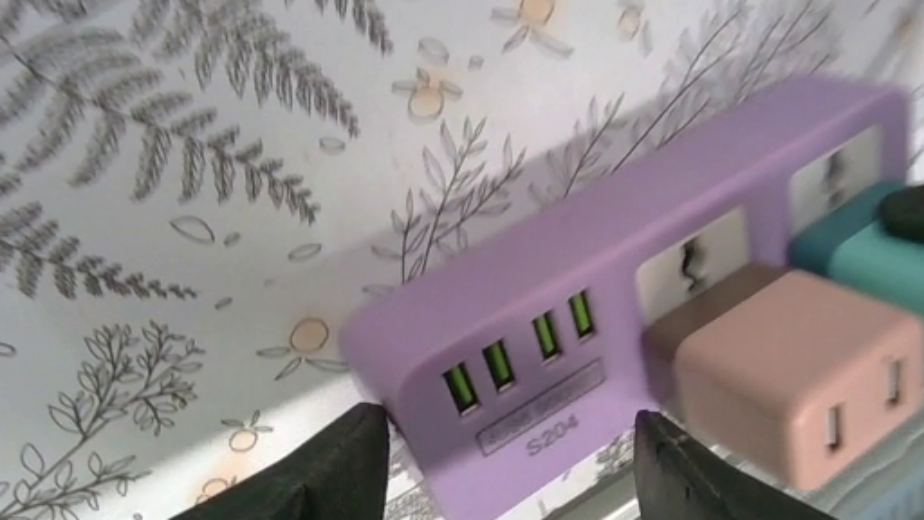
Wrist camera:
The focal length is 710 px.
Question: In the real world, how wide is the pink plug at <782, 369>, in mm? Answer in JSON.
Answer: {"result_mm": 51}

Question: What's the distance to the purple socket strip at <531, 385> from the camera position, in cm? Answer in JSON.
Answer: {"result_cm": 15.2}

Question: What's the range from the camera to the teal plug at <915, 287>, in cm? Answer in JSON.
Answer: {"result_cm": 15.2}

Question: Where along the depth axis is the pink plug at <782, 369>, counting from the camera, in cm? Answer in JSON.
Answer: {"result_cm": 13.8}

